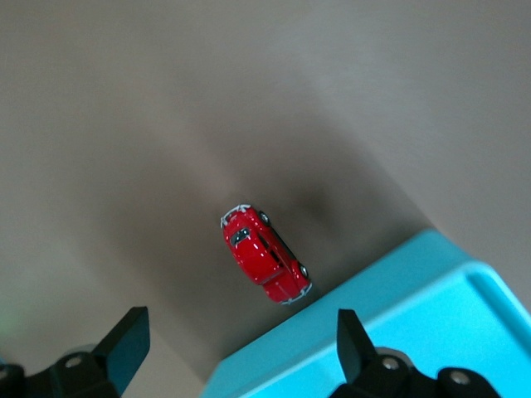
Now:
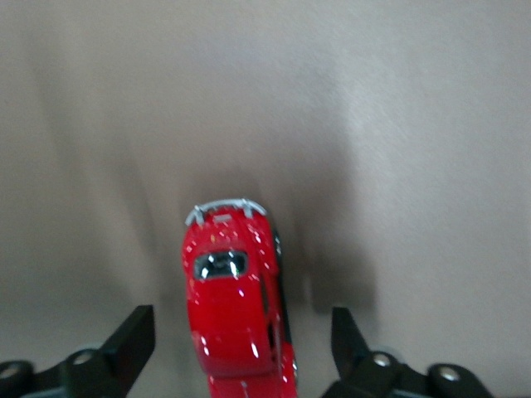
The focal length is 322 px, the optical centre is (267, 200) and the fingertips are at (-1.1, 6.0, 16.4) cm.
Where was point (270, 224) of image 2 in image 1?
[257, 211]
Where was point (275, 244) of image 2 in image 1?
[261, 217]
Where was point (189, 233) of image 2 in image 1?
[223, 230]
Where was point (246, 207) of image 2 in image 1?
[241, 208]
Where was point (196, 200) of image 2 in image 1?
[220, 215]
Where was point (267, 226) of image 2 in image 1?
[254, 211]
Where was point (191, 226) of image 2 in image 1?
[223, 227]
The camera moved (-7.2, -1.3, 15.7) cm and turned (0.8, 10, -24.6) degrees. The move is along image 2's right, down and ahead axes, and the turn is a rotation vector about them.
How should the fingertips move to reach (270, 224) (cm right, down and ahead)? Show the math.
Match in image 1: (257, 211)
Lens distortion: small
Corrected for the turn = (257, 211) rotated by (-0.8, -10, 24.6) degrees = (197, 198)
Parallax in x = 197 - 270 = -73 px
Pixels from centre = 197 - 267 = -70 px
Depth = (focal length × move right - pixels from centre × move ahead) / parallax = (322 × (-7.2) - (-70) × 15.7) / (-73) = (-2318.4 - (-1099)) / (-73) = -1219.4 / (-73) = 16.7 cm
Right of the camera = (x - centre x) × depth / focal length = (270 - 267) × 16.7 / 322 = 0.2 cm
Down from the camera = (y - centre y) × depth / focal length = (224 - 200) × 16.7 / 322 = 1.2 cm
Offset = (right, down, depth) - fingertips = (0.2, 1.2, 16.7) - (-1.1, 6.0, 16.4) = (1.3, -4.8, 0.3) cm
Would closing now pinch that exact spot? no
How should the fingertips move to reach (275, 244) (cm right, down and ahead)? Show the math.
Match in image 1: (261, 217)
Lens distortion: small
Corrected for the turn = (261, 217) rotated by (-0.8, -10, 24.6) degrees = (198, 206)
Parallax in x = 198 - 275 = -77 px
Pixels from centre = 198 - 267 = -69 px
Depth = (focal length × move right - pixels from centre × move ahead) / parallax = (322 × (-7.2) - (-69) × 15.7) / (-77) = (-2318.4 - (-1083.3)) / (-77) = -1235.1 / (-77) = 16.0 cm
Right of the camera = (x - centre x) × depth / focal length = (275 - 267) × 16.0 / 322 = 0.4 cm
Down from the camera = (y - centre y) × depth / focal length = (244 - 200) × 16.0 / 322 = 2.2 cm
Offset = (right, down, depth) - fingertips = (0.4, 2.2, 16.0) - (-1.1, 6.0, 16.4) = (1.5, -3.8, -0.4) cm
Would closing now pinch that exact spot? no
